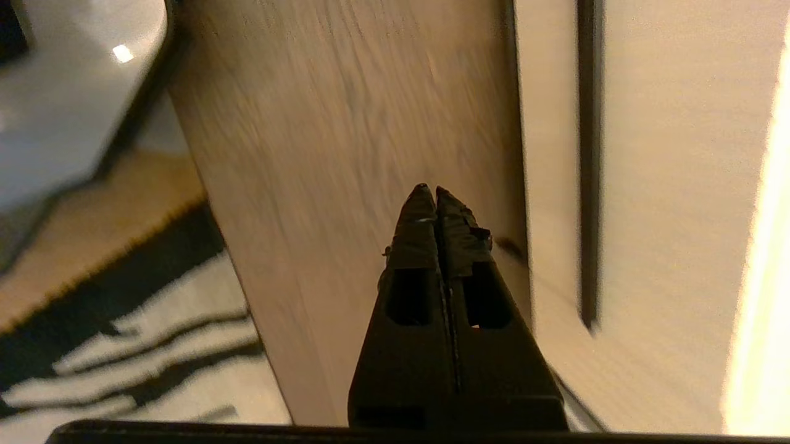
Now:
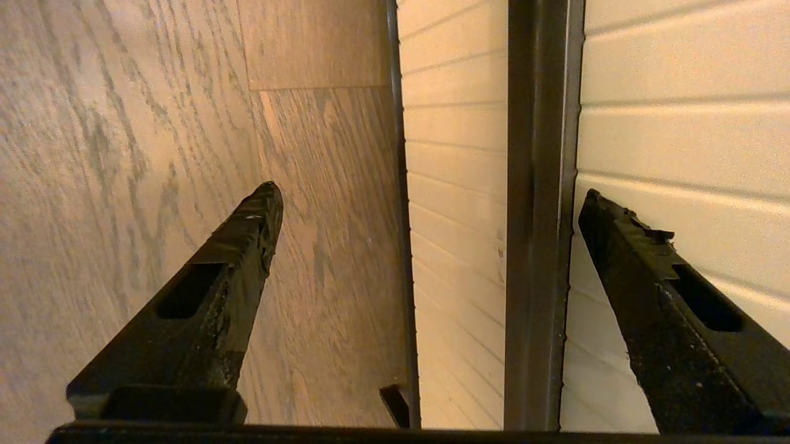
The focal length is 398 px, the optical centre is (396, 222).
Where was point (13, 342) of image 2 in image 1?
[307, 205]
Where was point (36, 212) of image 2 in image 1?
[317, 134]
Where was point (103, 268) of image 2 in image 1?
[345, 164]
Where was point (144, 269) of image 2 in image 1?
[364, 164]
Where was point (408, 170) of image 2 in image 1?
[518, 88]
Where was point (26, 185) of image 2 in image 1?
[313, 120]
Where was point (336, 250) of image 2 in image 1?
[464, 151]
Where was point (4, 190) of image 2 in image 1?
[304, 123]
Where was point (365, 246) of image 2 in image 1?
[481, 148]
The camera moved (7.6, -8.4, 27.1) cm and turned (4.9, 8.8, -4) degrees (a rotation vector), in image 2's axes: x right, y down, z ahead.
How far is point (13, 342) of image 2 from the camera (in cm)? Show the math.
Match in image 1: (307, 205)
Lens distortion: small
With the camera's turn undone = (307, 205) rotated by (-4.9, -8.8, 4) degrees = (240, 230)
Disparity in x = 240 - 13 = 227 px
Pixels from centre = 240 - 396 = -156 px
Depth = (focal length × move right - pixels from centre × move ahead) / disparity = (398 × 7.6 - (-156) × 27.1) / 227 = (3024.8 - (-4227.6)) / 227 = 7252.4 / 227 = 31.9 cm
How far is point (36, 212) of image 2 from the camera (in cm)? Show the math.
Match in image 1: (317, 134)
Lens distortion: small
With the camera's turn undone = (317, 134) rotated by (-4.9, -8.8, 4) degrees = (258, 159)
Disparity in x = 258 - 36 = 222 px
Pixels from centre = 258 - 396 = -138 px
Depth = (focal length × move right - pixels from centre × move ahead) / disparity = (398 × 7.6 - (-138) × 27.1) / 222 = (3024.8 - (-3739.8)) / 222 = 6764.6 / 222 = 30.5 cm
